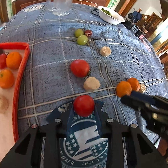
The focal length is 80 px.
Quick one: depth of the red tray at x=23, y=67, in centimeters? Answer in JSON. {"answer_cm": 10.1}
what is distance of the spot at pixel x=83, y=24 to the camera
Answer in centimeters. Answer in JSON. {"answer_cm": 18.4}
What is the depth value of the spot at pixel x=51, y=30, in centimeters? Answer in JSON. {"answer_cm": 16.7}
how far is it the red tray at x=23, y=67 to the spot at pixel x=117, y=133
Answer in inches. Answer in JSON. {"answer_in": 6.1}
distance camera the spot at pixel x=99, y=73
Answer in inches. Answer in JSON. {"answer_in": 6.4}
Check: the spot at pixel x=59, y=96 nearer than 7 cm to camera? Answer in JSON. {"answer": false}
